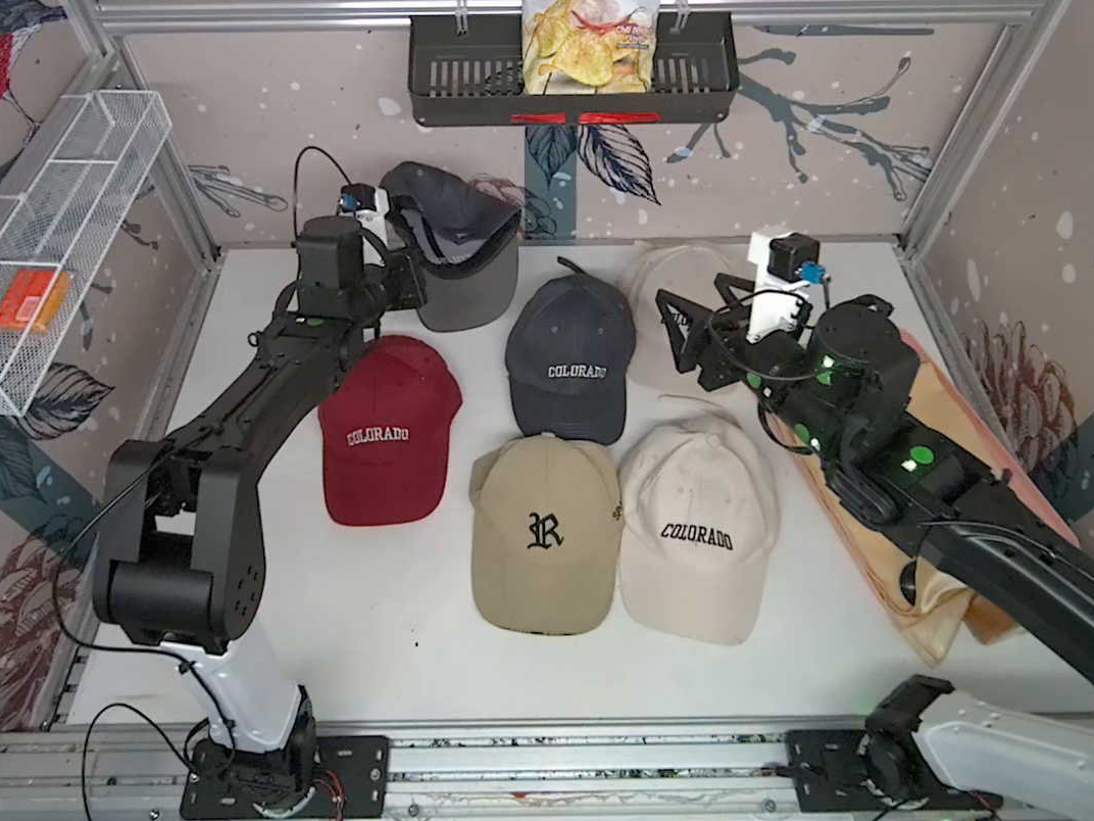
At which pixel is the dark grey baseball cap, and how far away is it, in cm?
(569, 336), 96.3 cm
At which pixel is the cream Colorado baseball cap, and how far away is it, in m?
(701, 509), 0.867 m
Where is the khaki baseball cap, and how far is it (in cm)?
(546, 509), 85.5 cm
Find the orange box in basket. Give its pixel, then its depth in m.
(30, 300), 0.727 m
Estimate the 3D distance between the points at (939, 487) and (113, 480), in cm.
56.1
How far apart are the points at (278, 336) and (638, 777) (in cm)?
57.4
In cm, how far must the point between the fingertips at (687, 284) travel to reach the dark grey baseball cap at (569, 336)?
27.5
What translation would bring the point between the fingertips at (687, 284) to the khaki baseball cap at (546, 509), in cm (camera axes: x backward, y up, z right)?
-14.2, -25.5, -13.1
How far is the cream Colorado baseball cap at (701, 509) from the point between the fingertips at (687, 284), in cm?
30.5
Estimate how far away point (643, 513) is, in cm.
88.7
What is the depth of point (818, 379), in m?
0.54
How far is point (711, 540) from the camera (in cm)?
85.2
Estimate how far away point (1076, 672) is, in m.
0.47
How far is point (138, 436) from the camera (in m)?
1.07
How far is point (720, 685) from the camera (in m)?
0.81
